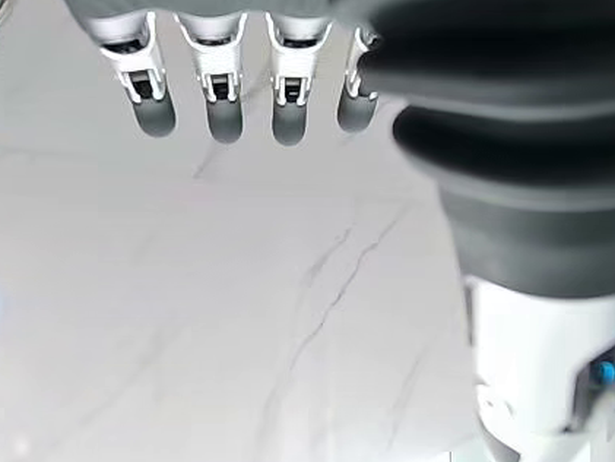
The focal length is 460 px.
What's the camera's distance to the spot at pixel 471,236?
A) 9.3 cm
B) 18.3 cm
A) 9.3 cm
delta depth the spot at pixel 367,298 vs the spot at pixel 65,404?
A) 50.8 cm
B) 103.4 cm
A) 50.8 cm
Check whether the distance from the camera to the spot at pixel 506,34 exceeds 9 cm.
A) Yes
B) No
B) No
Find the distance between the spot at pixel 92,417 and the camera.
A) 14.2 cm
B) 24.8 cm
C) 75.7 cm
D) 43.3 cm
C) 75.7 cm
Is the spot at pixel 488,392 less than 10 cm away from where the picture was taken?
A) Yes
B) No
B) No
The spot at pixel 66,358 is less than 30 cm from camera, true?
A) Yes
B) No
B) No
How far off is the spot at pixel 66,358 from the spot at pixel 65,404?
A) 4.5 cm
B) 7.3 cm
B) 7.3 cm
